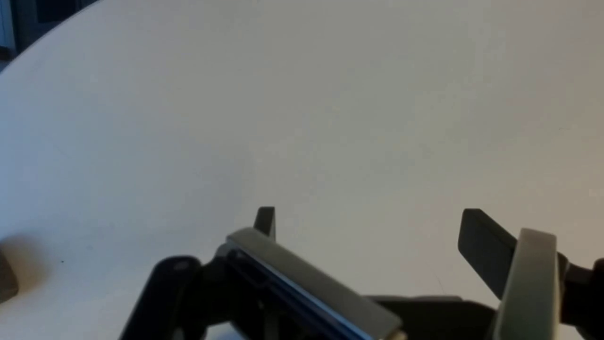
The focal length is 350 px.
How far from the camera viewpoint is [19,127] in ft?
0.96

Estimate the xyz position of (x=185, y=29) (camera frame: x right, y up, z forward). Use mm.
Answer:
(-86, 103, 252)

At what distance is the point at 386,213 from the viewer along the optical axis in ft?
0.78

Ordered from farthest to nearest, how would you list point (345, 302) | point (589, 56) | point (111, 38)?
point (111, 38)
point (589, 56)
point (345, 302)

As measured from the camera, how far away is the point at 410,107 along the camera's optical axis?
8.86 inches

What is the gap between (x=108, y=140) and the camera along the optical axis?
0.28 metres

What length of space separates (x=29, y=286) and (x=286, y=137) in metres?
0.27

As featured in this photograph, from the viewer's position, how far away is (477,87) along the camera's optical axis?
0.706 ft

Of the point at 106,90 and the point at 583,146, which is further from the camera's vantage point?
the point at 106,90

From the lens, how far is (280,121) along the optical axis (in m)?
0.24

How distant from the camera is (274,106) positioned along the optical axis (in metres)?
0.24

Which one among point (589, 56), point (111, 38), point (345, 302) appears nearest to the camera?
point (345, 302)

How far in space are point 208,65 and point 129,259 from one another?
17.0 cm

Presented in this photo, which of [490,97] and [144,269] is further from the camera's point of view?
[144,269]

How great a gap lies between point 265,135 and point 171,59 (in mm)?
91

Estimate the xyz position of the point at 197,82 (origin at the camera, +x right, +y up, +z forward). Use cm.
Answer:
(-7.8, 6.6, 25.4)

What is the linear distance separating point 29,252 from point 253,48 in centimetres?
26.5

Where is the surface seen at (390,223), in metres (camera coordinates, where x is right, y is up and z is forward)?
(0.059, -0.036, 0.237)

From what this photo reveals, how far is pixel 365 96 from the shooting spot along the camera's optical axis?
230mm

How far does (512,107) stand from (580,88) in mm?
37

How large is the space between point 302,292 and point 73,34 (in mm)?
295

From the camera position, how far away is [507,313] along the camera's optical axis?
0.07 m

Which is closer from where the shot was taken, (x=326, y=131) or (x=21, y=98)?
(x=326, y=131)
